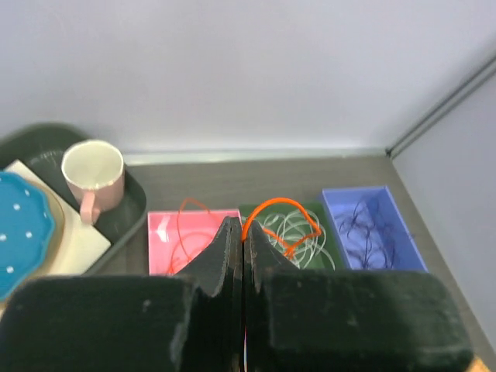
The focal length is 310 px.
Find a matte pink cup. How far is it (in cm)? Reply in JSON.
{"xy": [91, 167], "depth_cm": 48.7}
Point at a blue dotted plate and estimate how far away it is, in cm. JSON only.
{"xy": [26, 218], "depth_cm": 42.0}
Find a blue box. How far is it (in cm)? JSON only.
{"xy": [374, 239], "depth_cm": 66.2}
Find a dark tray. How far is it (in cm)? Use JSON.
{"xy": [40, 145], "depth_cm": 51.6}
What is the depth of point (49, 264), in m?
0.423
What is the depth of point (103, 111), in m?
0.515
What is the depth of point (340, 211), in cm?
67.3
